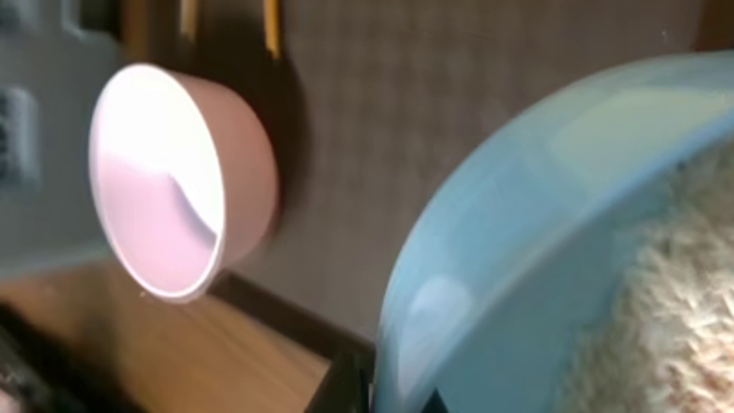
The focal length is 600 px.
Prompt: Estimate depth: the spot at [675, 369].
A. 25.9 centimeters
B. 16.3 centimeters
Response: B

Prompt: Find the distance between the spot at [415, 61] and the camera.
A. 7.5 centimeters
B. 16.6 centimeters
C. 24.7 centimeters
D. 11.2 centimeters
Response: C

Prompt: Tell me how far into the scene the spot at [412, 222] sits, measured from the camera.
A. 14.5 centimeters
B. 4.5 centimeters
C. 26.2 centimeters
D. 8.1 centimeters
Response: C

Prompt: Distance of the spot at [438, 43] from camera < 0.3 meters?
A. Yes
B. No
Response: A

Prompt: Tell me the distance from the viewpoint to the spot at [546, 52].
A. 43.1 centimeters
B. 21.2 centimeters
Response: B

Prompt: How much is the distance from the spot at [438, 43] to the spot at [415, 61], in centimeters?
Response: 1.3 centimeters

